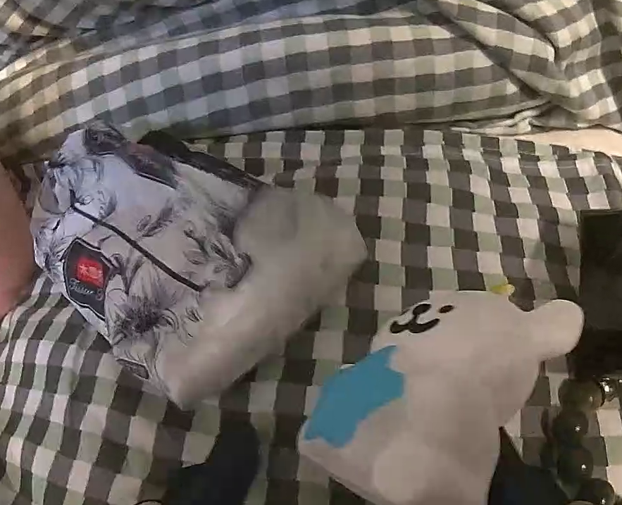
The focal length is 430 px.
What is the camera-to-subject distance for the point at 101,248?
0.434ft

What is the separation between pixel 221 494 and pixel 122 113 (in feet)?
0.598

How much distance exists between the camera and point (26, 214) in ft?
0.638

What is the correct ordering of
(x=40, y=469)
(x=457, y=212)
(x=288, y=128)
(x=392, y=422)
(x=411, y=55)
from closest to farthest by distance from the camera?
(x=392, y=422), (x=40, y=469), (x=457, y=212), (x=411, y=55), (x=288, y=128)

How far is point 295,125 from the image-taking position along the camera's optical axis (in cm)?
20.5

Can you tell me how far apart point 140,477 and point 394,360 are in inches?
3.28

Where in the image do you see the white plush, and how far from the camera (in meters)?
(435,398), 0.078 meters

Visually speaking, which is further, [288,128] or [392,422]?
[288,128]

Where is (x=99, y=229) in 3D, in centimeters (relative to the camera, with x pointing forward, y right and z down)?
(13.6, -7.2, -1.0)

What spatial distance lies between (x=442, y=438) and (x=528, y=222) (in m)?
0.116

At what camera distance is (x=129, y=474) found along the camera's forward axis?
10.9 centimetres

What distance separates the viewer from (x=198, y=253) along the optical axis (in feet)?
0.386

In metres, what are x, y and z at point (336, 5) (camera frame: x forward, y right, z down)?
(0.187, 0.009, -0.121)

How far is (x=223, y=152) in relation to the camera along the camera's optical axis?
20.5 centimetres

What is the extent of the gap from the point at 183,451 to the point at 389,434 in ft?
0.223

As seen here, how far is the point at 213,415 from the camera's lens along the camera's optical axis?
12.1cm

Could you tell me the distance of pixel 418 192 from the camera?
0.173 metres

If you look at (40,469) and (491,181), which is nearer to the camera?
(40,469)
